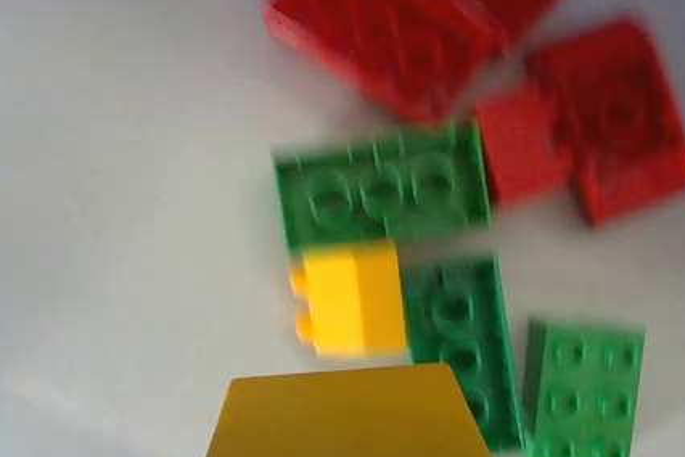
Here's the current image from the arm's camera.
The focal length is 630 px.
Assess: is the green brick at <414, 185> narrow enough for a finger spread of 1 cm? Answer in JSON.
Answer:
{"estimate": false}
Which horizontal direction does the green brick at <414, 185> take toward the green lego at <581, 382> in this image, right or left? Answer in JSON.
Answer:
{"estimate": "right"}
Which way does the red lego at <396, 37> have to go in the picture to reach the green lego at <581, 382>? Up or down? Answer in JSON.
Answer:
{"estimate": "down"}
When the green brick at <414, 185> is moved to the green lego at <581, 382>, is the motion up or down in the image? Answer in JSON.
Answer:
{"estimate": "down"}
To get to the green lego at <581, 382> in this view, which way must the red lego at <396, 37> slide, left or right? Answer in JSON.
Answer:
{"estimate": "right"}
